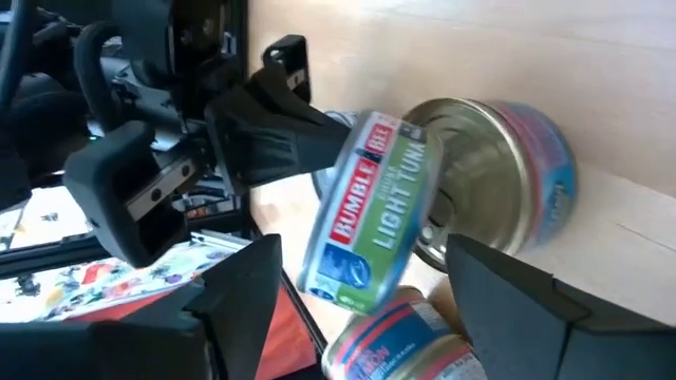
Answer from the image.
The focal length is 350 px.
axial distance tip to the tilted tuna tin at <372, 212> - 1.3 cm
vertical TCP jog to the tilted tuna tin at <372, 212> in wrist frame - up: 0.7 cm
